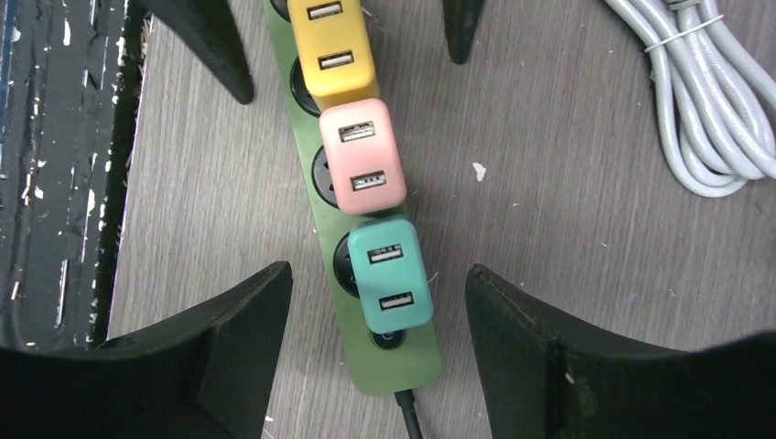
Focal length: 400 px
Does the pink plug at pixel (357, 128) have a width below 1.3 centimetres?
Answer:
no
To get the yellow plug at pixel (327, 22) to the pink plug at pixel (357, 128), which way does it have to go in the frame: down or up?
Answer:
down
